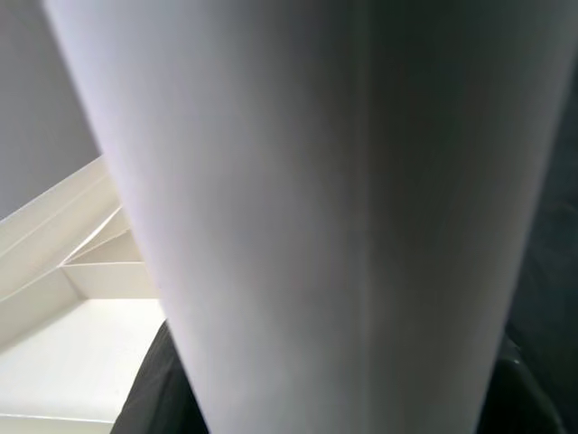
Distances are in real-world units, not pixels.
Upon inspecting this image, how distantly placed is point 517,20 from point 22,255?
41.5 centimetres

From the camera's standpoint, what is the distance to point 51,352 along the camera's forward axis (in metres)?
0.276

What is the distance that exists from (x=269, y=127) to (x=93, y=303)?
327 millimetres

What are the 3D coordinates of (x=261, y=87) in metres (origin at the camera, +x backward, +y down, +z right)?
(-0.047, -0.016, -0.004)

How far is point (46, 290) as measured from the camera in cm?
31.0

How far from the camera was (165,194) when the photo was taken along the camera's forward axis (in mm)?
57

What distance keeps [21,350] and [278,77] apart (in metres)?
0.338

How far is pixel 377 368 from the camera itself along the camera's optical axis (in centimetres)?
6.2

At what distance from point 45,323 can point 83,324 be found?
3.8cm

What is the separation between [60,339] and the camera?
286 millimetres

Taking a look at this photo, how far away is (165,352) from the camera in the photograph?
67 millimetres

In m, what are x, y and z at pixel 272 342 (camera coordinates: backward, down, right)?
(-0.061, 0.022, -0.003)

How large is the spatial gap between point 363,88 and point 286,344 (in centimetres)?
4.1

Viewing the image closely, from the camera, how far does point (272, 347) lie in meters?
0.061

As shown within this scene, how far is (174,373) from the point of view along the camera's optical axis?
0.208 feet

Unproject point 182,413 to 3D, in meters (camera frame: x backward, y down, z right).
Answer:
(-0.061, 0.033, -0.018)

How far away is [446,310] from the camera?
6.0cm

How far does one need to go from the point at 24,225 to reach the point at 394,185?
42.1 centimetres
